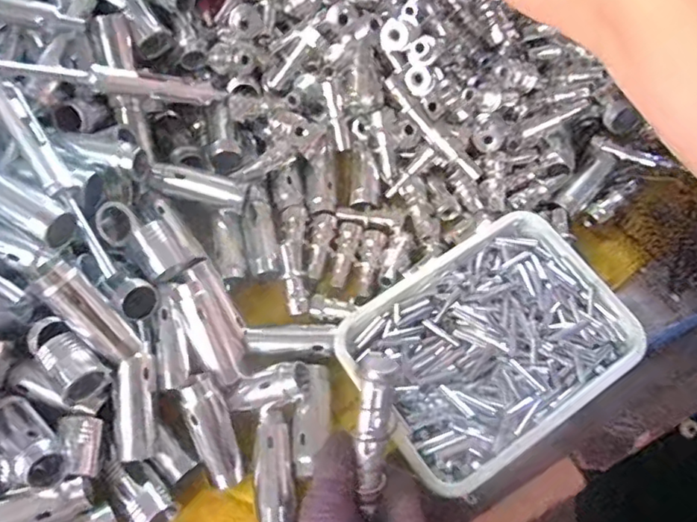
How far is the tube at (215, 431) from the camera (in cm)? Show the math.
Endpoints: (192, 376), (232, 486)
Physical size ~ 7.3 cm
Size in the image = sqrt((232 - 192)**2 + (486 - 376)**2) = 117 px
Focal length ~ 570 px
Distance = focal length * physical size / size in the image = 570 * 7.3 / 117 = 35.6 cm
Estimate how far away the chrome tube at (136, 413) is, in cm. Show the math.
Endpoints: (134, 354), (134, 461)
Physical size ~ 6.5 cm
Size in the image = 461 - 354 = 107 px
Distance = focal length * physical size / size in the image = 570 * 6.5 / 107 = 34.6 cm
